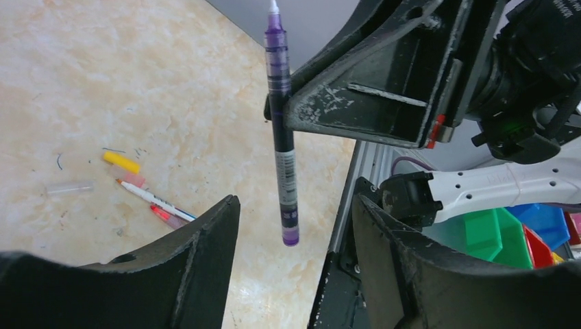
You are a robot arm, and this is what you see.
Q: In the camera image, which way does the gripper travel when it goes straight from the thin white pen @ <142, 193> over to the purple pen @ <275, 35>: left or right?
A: right
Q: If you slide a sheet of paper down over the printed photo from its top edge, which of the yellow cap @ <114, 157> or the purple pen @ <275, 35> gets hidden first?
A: the purple pen
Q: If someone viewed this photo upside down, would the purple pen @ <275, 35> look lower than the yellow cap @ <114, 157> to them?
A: yes
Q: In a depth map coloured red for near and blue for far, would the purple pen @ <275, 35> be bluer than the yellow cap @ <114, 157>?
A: no
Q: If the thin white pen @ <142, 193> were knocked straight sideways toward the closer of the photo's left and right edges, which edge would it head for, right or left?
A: left
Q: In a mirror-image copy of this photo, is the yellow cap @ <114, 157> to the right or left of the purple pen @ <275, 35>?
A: right
